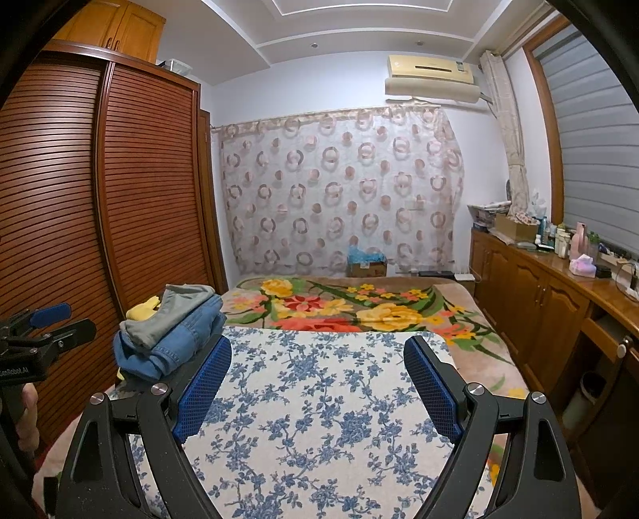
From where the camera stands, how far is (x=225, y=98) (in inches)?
79.11

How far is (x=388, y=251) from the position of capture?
6.999ft

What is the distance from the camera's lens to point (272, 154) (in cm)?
208.0

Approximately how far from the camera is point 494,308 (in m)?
1.498

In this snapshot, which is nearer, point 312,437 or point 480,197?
point 312,437

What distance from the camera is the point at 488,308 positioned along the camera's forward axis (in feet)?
5.225

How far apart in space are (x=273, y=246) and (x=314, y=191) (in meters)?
0.642

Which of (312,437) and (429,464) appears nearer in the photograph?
(429,464)

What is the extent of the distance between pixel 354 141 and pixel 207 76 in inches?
66.97

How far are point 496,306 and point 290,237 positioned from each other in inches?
72.03

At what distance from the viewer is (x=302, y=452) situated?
276 mm

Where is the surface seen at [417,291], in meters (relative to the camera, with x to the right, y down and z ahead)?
(0.564, 0.105, 1.349)

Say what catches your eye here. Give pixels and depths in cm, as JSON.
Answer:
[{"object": "jeans", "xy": [172, 347], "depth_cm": 41.4}, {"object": "grey pants", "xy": [175, 315], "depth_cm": 46.0}]

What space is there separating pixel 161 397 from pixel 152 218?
1235 millimetres

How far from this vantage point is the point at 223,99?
2.017 metres

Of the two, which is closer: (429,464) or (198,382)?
(198,382)

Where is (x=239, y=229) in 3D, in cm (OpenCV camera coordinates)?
(-77.0, -42.4, 238.3)

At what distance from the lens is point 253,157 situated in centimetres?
212.2
